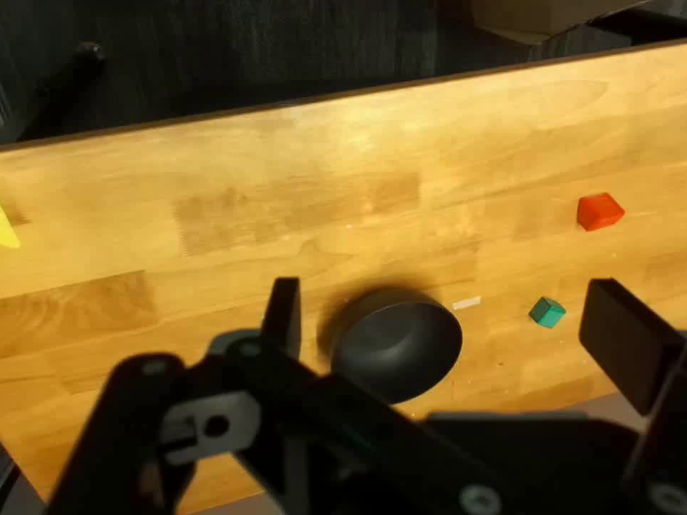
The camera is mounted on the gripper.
camera to the surface at (424, 316) distance pls The surface at (424, 316) lies at roughly 68.1 centimeters from the camera.
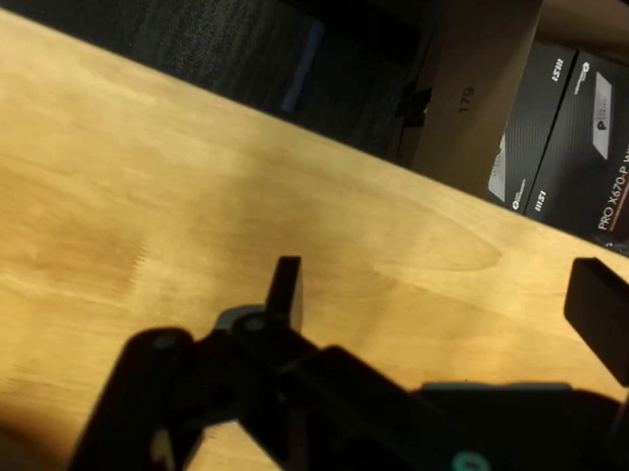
camera to the surface at (391, 449) distance pls The surface at (391, 449) lies at roughly 7.2 centimeters from the camera.
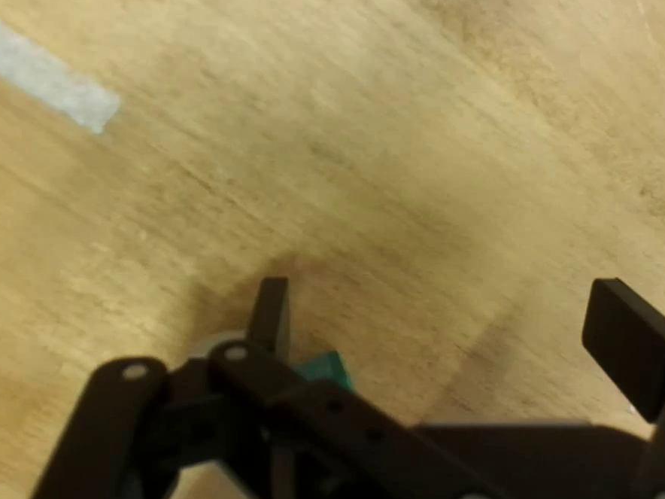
camera to the surface at (653, 385) distance pls The surface at (653, 385) lies at roughly 12.7 centimeters from the camera.
